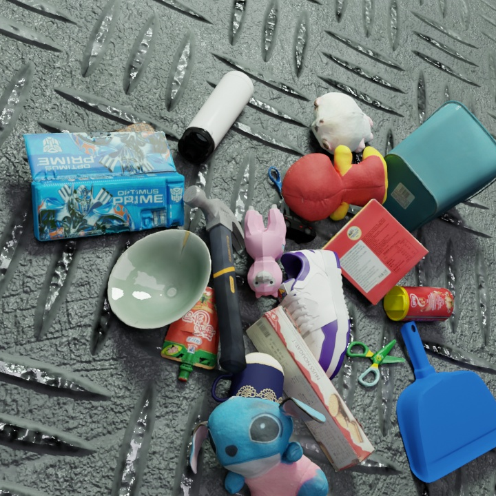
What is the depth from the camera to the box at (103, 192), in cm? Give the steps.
Edge pixels: (31, 185), (184, 185)
True size across the view ≈ 24.6 cm
Size in the image = 184 - 31 = 153 px
Focal length ≈ 630 px
Depth = focal length * true size / size in the image = 630 * 24.6 / 153 = 101.3 cm
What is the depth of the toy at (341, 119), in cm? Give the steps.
Edge pixels: (310, 124), (372, 124)
True size across the view ≈ 13.3 cm
Size in the image = 372 - 310 = 62 px
Depth = focal length * true size / size in the image = 630 * 13.3 / 62 = 135.1 cm
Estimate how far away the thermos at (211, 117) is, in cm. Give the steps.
Edge pixels: (246, 74), (186, 159)
True size across the view ≈ 19.6 cm
Size in the image = sqrt((246 - 186)^2 + (159 - 74)^2) = 104 px
Depth = focal length * true size / size in the image = 630 * 19.6 / 104 = 118.7 cm
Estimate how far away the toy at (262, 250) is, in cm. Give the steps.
Edge pixels: (274, 204), (274, 297)
True size across the view ≈ 16.0 cm
Size in the image = 297 - 204 = 93 px
Depth = focal length * true size / size in the image = 630 * 16.0 / 93 = 108.4 cm
